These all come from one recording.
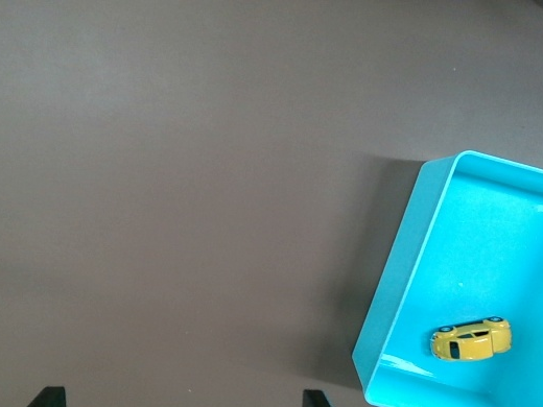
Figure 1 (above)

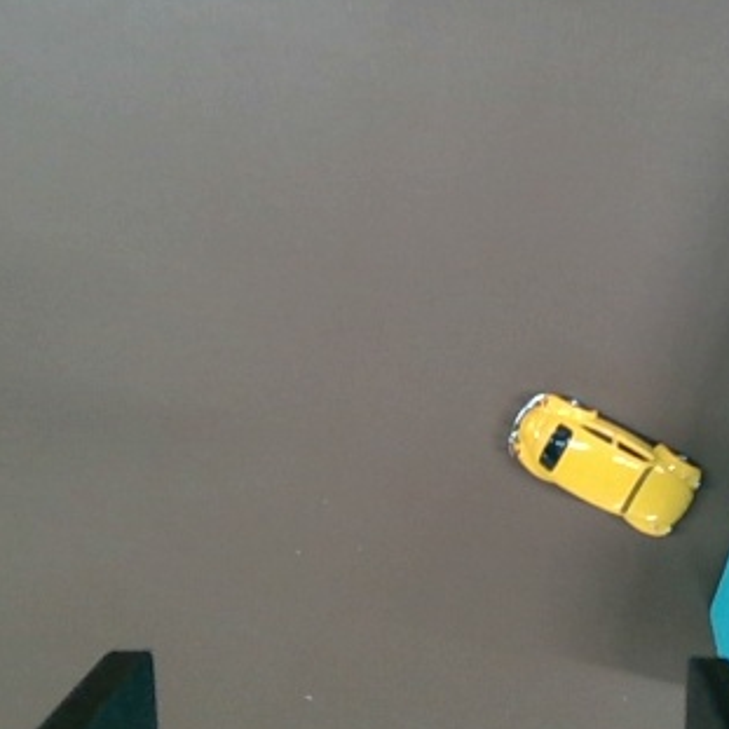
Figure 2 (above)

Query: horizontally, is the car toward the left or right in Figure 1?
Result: right
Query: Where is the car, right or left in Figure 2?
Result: right
